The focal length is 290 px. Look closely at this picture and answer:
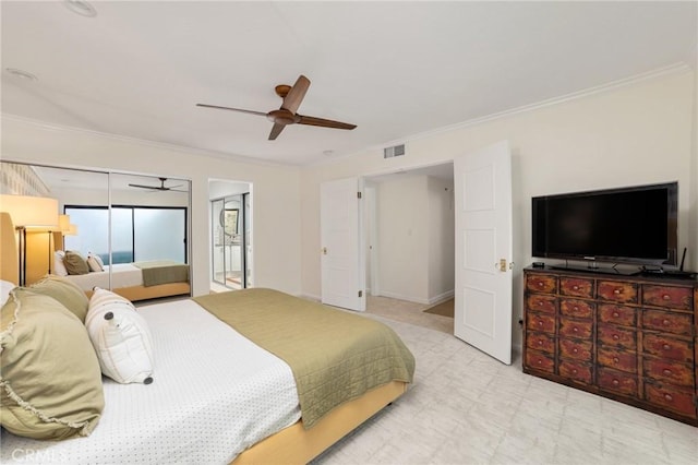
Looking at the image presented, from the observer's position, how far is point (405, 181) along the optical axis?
541 centimetres

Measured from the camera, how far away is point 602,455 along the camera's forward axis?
1675 millimetres

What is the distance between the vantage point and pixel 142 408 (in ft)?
3.74

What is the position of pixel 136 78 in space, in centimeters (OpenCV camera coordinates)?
(-169, -123, 234)

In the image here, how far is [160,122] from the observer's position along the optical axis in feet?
10.7

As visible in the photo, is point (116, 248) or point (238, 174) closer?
point (116, 248)

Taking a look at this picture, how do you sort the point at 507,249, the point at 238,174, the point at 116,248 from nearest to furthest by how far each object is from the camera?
the point at 507,249 → the point at 116,248 → the point at 238,174

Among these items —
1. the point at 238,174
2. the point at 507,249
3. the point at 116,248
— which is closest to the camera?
the point at 507,249

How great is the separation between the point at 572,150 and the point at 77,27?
388cm

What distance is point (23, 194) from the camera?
119 inches

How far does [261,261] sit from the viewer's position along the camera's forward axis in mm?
5105

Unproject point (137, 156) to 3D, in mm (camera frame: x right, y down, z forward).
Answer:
(-2783, -1000, 3859)

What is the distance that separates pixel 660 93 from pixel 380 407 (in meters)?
3.26

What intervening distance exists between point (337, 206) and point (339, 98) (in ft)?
7.39

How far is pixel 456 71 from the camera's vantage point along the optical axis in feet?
7.58

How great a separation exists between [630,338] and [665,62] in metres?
2.08

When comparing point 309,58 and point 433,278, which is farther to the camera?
point 433,278

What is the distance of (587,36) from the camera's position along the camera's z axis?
6.27ft

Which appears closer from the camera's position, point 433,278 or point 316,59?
point 316,59

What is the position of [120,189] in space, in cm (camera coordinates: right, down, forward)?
(-294, -55, 376)

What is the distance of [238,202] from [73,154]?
270cm

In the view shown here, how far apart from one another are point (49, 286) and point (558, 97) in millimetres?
4111

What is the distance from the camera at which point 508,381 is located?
248 cm
